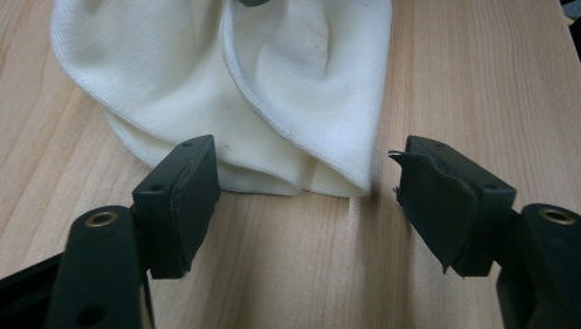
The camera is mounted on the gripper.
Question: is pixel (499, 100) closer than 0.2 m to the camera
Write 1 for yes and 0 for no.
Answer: 1

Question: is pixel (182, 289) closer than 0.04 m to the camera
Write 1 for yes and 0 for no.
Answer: 0

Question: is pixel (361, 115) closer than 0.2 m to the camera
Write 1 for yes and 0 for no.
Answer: 1

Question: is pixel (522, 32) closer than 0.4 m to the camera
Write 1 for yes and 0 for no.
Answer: 1

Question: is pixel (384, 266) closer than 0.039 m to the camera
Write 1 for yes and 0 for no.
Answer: 0

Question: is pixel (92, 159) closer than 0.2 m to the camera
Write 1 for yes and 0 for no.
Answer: 1

